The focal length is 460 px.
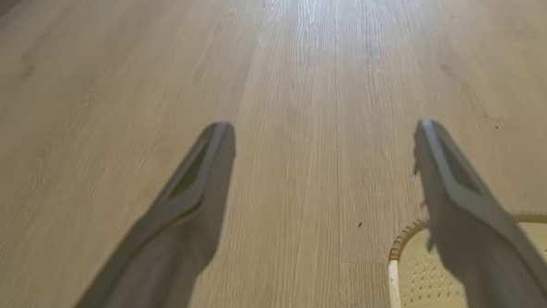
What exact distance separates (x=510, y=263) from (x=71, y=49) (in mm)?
1126

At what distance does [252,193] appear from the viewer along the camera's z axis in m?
0.749

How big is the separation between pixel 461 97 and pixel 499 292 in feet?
2.943

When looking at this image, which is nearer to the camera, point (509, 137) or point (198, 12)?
point (509, 137)

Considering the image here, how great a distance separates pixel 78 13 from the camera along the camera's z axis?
116.4cm

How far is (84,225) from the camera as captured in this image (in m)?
0.725

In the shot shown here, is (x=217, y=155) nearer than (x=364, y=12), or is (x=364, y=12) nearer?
(x=217, y=155)

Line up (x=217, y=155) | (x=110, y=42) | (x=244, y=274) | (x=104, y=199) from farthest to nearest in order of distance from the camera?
1. (x=110, y=42)
2. (x=104, y=199)
3. (x=244, y=274)
4. (x=217, y=155)

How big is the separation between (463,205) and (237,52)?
38.53 inches

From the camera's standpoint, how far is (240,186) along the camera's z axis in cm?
75.9

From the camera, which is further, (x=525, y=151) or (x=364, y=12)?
(x=364, y=12)

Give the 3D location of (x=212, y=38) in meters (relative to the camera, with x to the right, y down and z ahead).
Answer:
(-0.146, -0.269, 1.067)

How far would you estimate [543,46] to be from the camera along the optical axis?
3.309 ft

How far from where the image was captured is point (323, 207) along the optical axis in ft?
2.359

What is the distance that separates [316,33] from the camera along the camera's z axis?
107.3 cm

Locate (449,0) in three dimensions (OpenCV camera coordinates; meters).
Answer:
(0.485, -0.424, 1.179)

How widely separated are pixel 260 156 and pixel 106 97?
350mm

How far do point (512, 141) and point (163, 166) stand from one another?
615 millimetres

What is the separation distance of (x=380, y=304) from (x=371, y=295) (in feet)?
0.052

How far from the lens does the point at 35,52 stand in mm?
1048

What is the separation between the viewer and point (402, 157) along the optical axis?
78.1 cm

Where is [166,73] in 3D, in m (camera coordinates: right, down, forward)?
(-0.225, -0.171, 0.982)

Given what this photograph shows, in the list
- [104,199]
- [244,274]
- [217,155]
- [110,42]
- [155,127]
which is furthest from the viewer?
[110,42]
